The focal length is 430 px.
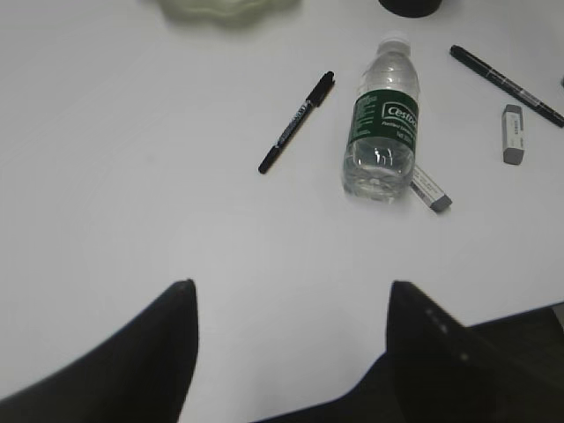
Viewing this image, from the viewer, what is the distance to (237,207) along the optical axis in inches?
15.17

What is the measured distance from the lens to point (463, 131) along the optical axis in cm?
43.3

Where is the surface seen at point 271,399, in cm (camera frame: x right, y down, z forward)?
(-0.7, 14.5, 31.0)

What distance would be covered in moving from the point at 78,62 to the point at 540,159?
48.0cm

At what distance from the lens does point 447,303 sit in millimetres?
347

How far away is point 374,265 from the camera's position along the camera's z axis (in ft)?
1.19

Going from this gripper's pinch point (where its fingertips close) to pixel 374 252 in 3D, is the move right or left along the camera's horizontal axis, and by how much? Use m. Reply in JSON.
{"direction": "right", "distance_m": 0.076}

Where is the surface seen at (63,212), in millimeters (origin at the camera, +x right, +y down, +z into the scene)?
(-190, 15, 379)

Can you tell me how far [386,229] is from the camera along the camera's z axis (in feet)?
1.24

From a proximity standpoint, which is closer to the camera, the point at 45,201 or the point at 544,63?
the point at 45,201

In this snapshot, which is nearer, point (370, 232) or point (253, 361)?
point (253, 361)

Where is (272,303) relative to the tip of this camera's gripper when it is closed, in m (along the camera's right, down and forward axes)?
(-0.010, 0.050, 0.224)

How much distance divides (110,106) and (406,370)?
41.3 centimetres

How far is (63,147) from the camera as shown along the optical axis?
16.24 inches

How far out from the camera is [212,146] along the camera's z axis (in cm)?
41.7

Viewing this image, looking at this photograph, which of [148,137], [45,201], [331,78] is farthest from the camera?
[331,78]

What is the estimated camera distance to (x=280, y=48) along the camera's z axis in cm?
48.5

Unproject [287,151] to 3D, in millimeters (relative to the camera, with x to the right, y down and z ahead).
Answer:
(5, -43, 416)

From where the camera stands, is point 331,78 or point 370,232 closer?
point 370,232

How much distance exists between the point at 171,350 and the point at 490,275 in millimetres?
330

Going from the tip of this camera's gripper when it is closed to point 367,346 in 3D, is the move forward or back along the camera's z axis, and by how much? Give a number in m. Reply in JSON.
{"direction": "forward", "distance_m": 0.210}

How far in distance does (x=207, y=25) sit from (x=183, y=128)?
14.9cm

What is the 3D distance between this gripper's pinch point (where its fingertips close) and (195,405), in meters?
0.23

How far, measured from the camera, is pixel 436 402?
86 mm

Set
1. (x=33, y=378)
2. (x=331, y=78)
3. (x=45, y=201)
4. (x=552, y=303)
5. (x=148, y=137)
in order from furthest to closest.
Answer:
(x=331, y=78) > (x=148, y=137) > (x=45, y=201) > (x=552, y=303) > (x=33, y=378)

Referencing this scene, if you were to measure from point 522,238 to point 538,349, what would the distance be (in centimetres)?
9.2

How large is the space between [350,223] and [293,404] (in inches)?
5.99
